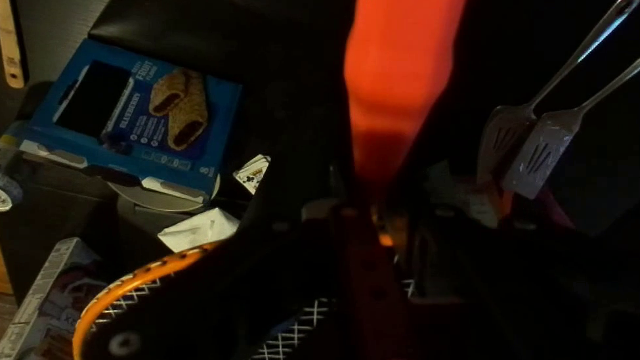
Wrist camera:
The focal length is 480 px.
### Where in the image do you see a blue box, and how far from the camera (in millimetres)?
x=144, y=117, 558 mm

